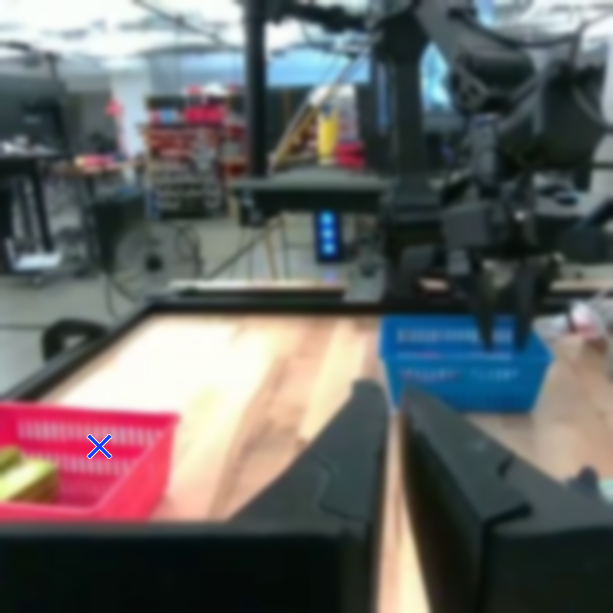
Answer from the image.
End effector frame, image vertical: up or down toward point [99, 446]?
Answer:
down
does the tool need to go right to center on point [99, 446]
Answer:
nope
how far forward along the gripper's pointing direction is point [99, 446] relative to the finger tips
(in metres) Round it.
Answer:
roughly 0.25 meters
